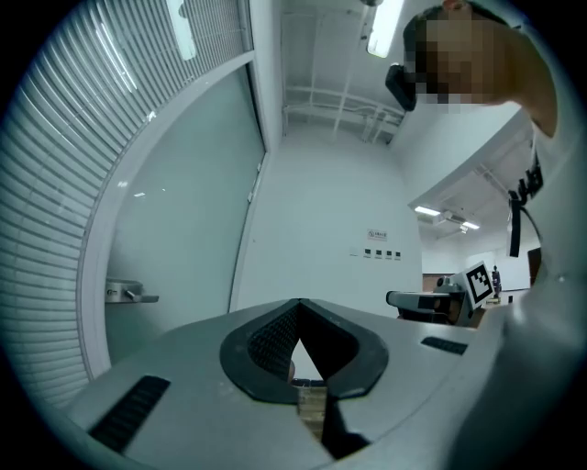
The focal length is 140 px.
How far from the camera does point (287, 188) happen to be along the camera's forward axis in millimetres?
1503

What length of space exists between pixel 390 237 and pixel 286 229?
1.174 metres

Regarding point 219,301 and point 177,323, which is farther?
point 219,301

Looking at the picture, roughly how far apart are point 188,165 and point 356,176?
1.721 meters

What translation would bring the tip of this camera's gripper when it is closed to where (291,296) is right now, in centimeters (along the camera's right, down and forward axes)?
(-3.5, 52.0, 110.7)

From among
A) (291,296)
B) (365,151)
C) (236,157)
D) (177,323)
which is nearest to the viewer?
(177,323)

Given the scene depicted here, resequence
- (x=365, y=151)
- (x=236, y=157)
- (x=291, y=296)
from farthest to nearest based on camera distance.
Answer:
(x=365, y=151) → (x=291, y=296) → (x=236, y=157)

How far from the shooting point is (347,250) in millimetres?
1342

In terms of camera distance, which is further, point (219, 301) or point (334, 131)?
point (334, 131)

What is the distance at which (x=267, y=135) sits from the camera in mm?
1151

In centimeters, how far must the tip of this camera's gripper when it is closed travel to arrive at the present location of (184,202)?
63.7

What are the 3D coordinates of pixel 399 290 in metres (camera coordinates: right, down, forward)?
(1.149, 0.617, 1.238)

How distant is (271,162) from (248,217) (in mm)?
792

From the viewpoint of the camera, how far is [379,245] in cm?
136.5

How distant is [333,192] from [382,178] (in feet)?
2.631

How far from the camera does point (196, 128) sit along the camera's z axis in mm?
432

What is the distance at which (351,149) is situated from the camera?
1723mm

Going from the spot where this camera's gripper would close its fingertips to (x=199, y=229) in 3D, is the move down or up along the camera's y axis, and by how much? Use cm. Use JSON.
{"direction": "up", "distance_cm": 7.5}

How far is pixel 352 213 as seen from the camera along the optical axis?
4.762 feet

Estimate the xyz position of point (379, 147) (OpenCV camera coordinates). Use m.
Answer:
(1.352, -1.383, 1.785)

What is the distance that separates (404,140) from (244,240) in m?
2.525

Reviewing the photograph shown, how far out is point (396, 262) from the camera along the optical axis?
4.333 feet

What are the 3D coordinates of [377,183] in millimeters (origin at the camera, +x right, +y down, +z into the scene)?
(1080, -664, 1580)

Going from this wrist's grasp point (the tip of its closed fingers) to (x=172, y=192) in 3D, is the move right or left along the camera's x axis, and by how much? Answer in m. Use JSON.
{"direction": "left", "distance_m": 0.473}

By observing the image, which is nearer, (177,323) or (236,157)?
(177,323)

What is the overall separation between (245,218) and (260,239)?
0.275 metres

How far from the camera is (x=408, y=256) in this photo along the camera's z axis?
134.1 cm
